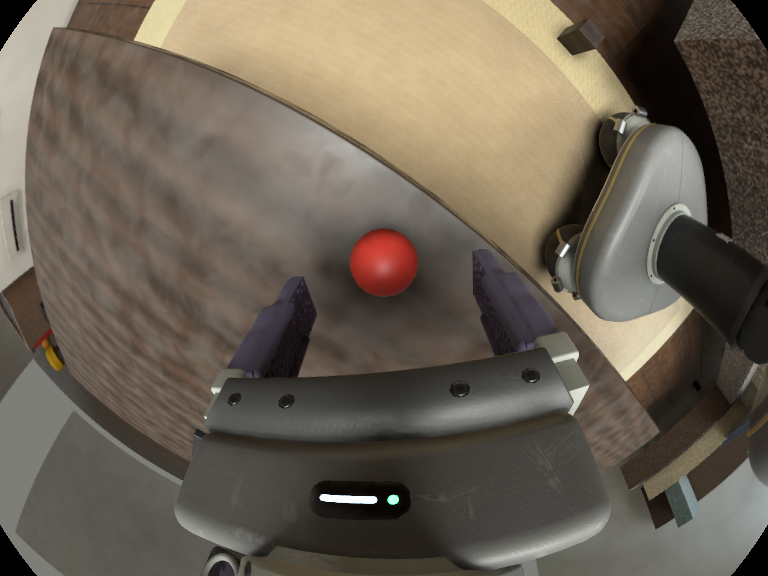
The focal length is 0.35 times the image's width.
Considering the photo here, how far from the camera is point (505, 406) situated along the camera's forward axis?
51 mm

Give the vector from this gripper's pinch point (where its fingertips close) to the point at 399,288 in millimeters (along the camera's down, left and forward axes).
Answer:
(2, -6, 10)

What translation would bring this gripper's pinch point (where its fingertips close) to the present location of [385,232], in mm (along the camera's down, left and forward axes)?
(-31, 2, 7)

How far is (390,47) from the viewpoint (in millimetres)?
420

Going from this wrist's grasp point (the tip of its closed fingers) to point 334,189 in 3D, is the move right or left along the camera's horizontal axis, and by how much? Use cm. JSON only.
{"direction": "left", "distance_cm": 3.5}

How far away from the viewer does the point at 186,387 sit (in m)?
0.290

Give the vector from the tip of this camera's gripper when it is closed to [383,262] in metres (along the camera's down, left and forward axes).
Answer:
(-0.012, 0.003, -0.001)

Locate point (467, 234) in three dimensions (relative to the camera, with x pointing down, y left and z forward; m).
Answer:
(-0.037, -0.058, 0.179)

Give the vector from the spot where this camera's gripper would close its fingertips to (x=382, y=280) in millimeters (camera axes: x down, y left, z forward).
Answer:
(-2, 4, 2)

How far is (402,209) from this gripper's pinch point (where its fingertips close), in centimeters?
5.3

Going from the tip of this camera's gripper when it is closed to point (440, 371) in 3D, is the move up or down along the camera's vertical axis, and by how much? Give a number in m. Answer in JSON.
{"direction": "down", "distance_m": 0.023}

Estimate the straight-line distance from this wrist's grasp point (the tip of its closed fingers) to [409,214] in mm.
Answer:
52

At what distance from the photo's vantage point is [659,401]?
1296mm

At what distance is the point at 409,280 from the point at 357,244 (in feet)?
0.126

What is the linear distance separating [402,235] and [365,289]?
40 mm

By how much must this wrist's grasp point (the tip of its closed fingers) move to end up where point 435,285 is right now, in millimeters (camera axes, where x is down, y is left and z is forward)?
(0, -35, 47)

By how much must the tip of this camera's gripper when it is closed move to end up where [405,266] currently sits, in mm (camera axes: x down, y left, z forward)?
(-10, -9, 3)

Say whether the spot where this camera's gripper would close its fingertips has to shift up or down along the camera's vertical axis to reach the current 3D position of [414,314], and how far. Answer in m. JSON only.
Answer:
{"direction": "down", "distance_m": 0.023}

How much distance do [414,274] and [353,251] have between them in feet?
0.131

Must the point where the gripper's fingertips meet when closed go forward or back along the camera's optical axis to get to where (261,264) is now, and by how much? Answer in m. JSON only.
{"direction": "forward", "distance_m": 0.040}
